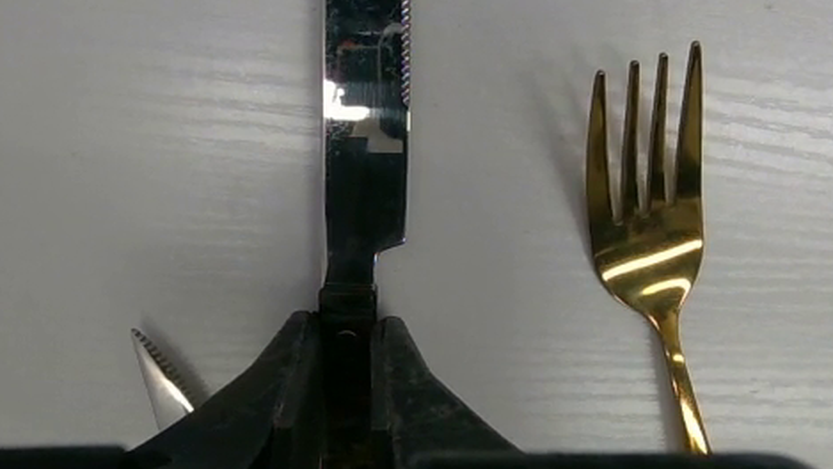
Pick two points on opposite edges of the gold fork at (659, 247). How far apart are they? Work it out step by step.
Physical size ≈ 2.2 cm
Edges: (592, 249), (704, 247)
Size in pixels = √((704 − 592)² + (249 − 247)²) = 112 px
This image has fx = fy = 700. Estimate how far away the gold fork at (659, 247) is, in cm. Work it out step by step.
Distance from the camera = focal length × physical size ÷ size in pixels = 700 × 2.2 ÷ 112 = 13.8 cm
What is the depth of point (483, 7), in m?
0.135
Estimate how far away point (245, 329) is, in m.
0.150
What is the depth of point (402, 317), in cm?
14.9
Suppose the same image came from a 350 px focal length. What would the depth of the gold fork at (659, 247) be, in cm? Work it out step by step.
Distance from the camera = focal length × physical size ÷ size in pixels = 350 × 2.2 ÷ 112 = 6.9 cm
